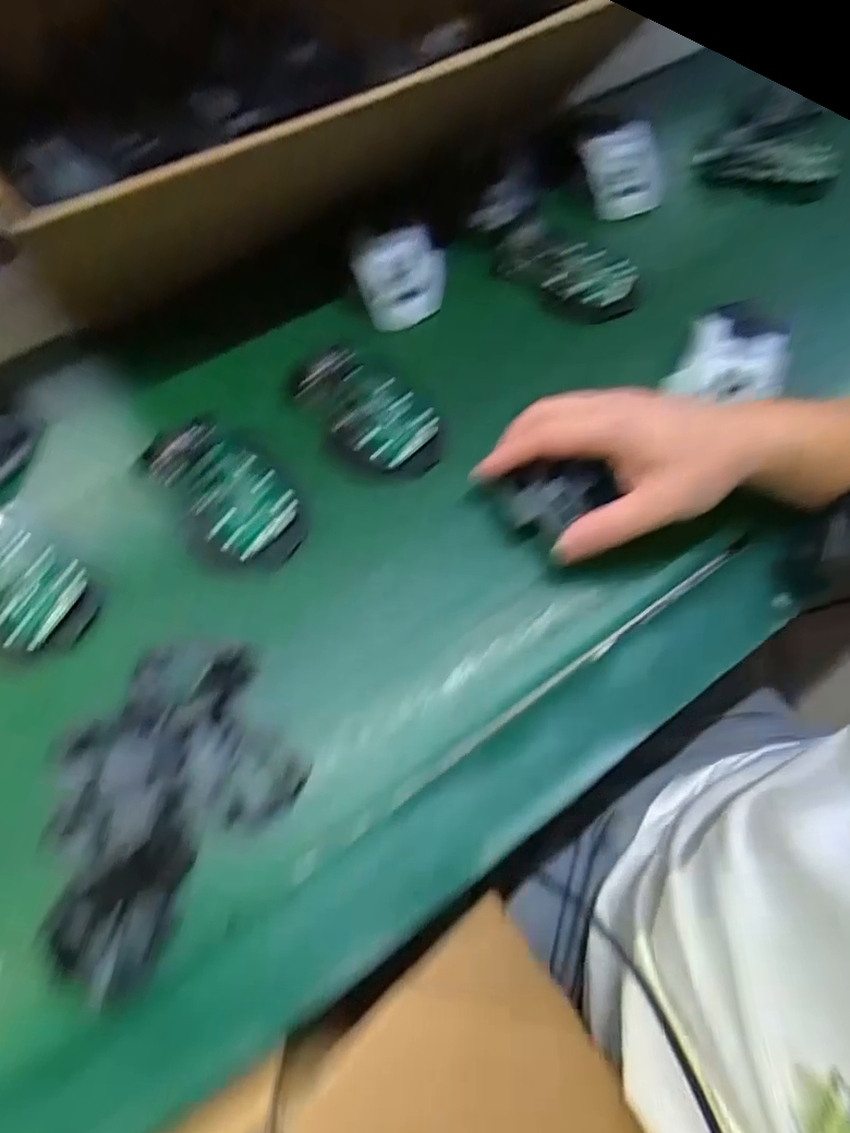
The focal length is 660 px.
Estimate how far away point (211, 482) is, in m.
0.402
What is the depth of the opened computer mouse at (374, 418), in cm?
44.4
